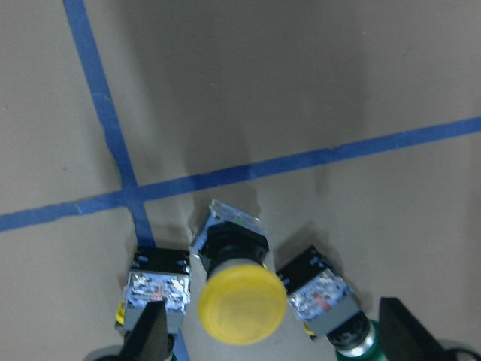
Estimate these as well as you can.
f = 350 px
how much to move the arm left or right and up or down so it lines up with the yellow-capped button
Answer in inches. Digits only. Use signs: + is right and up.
(-0.5, +0.3)

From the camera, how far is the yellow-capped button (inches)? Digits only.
5.7

